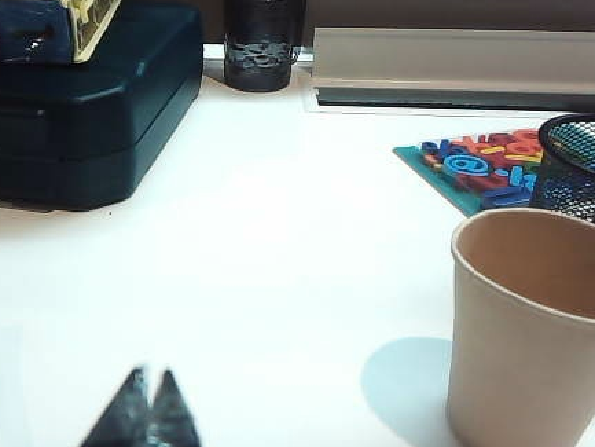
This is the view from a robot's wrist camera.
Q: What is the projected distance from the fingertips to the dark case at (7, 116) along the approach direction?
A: 30.8 centimeters
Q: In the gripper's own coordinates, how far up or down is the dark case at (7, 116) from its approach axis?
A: 10.6 centimeters down
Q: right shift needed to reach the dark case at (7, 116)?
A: No
